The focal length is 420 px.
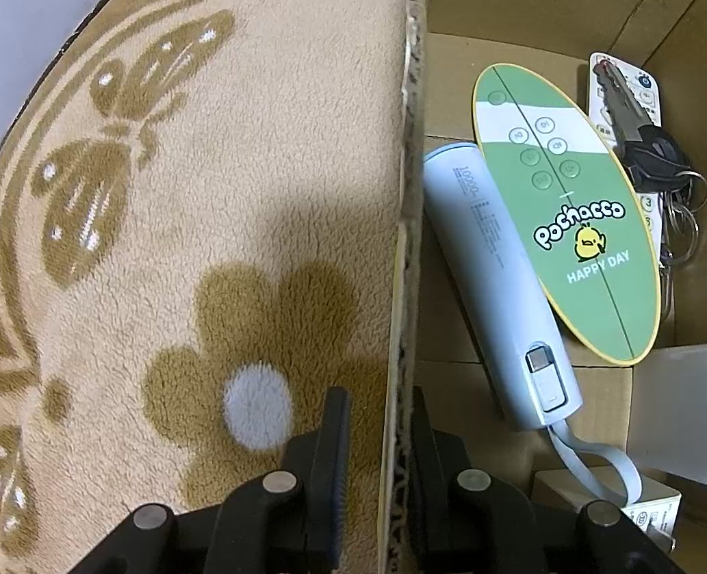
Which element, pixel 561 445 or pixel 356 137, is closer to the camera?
pixel 561 445

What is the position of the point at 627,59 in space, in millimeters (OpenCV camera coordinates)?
(150, -128, 173)

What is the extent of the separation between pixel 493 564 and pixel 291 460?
0.05 metres

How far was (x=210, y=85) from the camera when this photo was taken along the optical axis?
21.3 centimetres

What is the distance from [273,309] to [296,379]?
31 mm

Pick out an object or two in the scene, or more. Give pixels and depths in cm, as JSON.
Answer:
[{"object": "cardboard box wall", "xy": [412, 196], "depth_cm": 6.3}, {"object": "small white box", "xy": [648, 513], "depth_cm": 9.8}]

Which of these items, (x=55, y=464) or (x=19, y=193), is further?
(x=19, y=193)

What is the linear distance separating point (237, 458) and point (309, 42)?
21.7 centimetres

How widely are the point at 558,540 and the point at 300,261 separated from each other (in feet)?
0.47

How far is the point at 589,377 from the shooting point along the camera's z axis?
0.505 feet

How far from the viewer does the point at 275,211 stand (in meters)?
0.19

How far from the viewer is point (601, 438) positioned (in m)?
0.15

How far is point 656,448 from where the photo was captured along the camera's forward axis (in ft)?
0.42

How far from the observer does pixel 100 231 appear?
0.658 ft

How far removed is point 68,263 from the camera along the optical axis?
20.2 centimetres

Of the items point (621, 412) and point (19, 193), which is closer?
point (621, 412)

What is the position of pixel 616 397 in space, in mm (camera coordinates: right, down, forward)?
(112, 47, 151)

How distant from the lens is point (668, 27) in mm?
140
